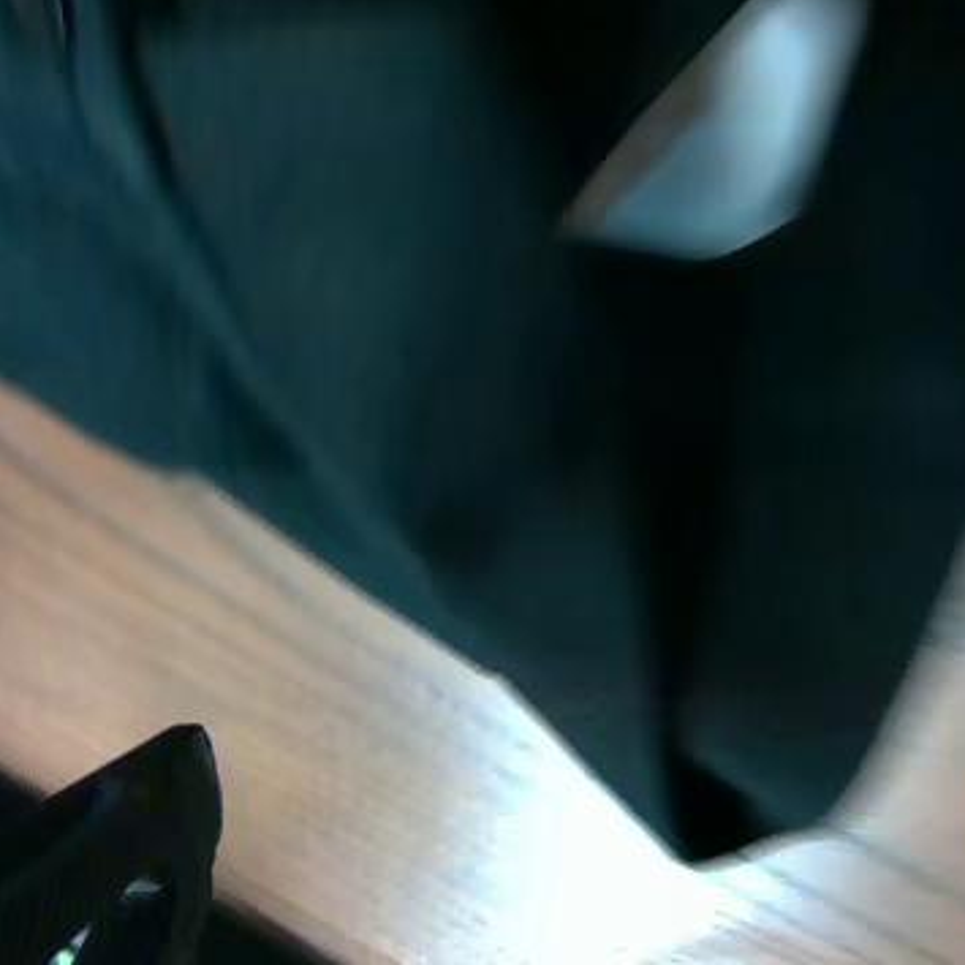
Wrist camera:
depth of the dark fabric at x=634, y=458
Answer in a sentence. It's roughly 6.1 in from the lens.
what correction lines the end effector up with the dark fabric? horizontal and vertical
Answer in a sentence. Shift it 0.2 in to the right and 0.3 in up.
